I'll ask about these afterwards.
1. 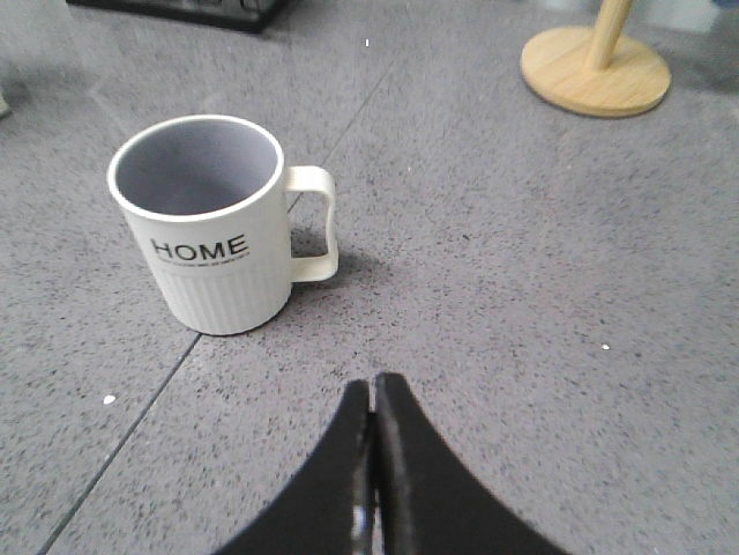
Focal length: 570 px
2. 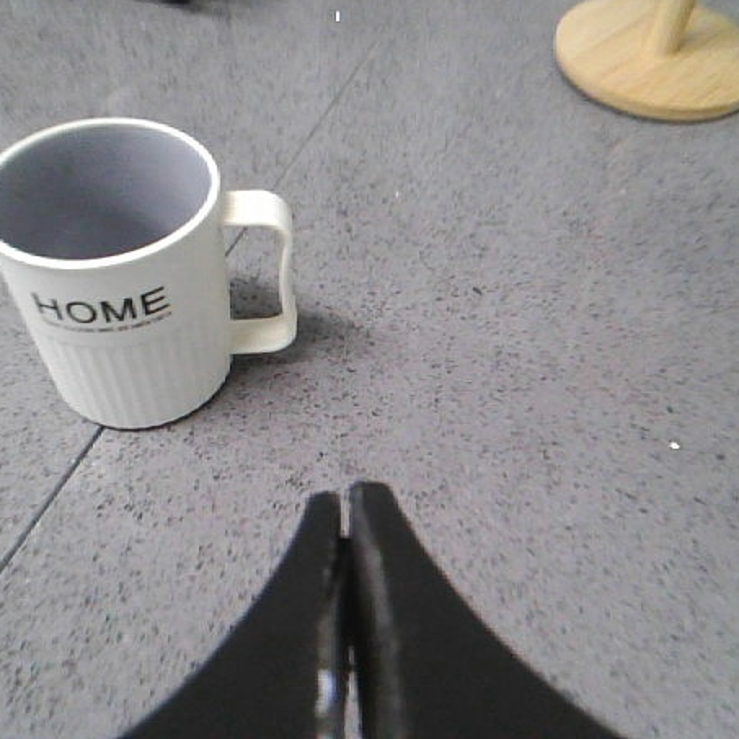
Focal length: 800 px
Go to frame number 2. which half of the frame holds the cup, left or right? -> Left.
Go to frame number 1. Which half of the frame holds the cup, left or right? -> Left.
